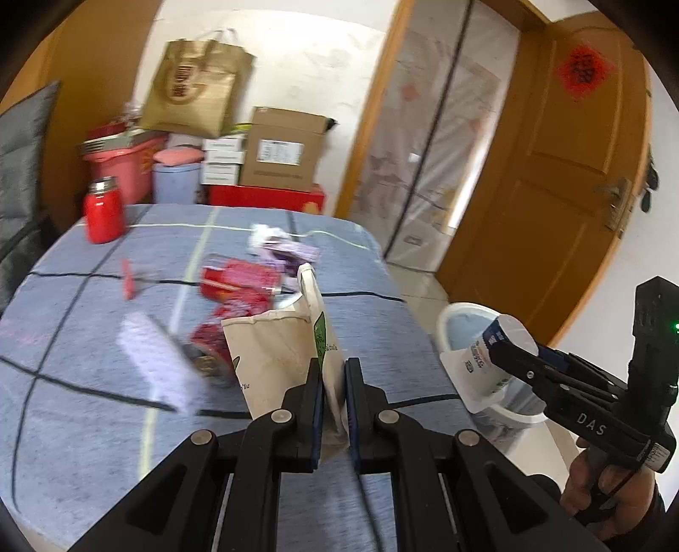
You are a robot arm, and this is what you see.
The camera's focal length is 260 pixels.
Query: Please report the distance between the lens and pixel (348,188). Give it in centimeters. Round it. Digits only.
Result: 99
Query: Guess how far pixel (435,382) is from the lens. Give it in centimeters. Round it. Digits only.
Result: 26
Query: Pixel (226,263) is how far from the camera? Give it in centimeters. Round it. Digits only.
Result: 25
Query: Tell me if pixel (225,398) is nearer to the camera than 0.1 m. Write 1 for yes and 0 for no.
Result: 0
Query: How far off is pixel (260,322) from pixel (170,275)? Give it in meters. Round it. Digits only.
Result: 0.24
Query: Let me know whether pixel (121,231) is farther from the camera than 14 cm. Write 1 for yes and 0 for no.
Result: 1
